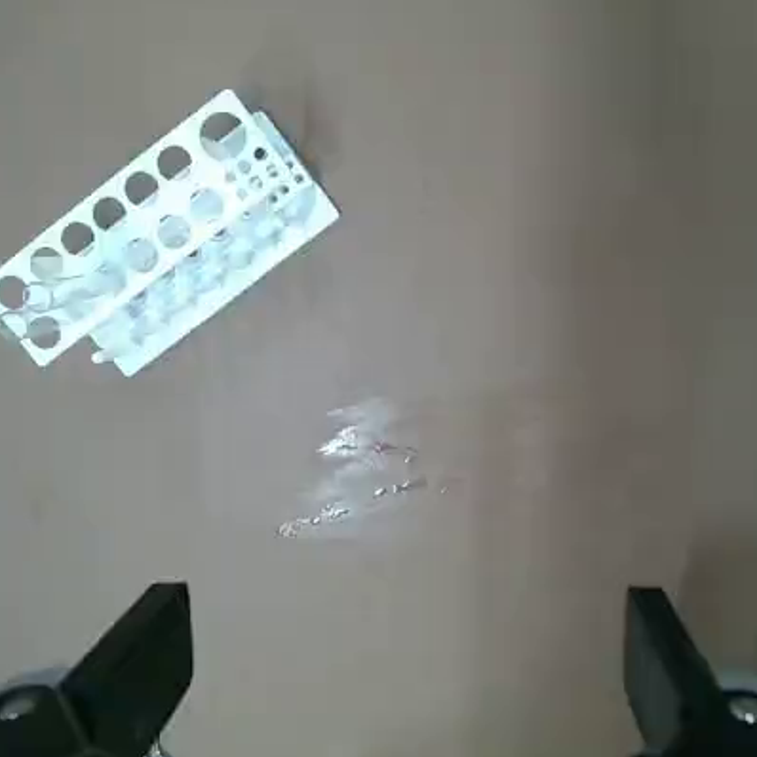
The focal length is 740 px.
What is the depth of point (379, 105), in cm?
56.4
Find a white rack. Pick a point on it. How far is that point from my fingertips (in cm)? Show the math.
Where the fingertips would meet: at (413, 598), depth ≈ 15.6 cm
White rack: at (155, 234), depth ≈ 48.5 cm
Forward = object depth - fingertip depth = 48.5 - 15.6 = 32.9 cm
Right of the fingertips ≈ -18.8 cm
Down from the fingertips ≈ -13.2 cm
Total distance = sqrt(forward^2 + right^2 + down^2) = sqrt(32.9^2 + (-18.8)^2 + (-13.2)^2) = 40.1 cm
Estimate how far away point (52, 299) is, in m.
0.492
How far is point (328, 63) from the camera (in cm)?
55.9
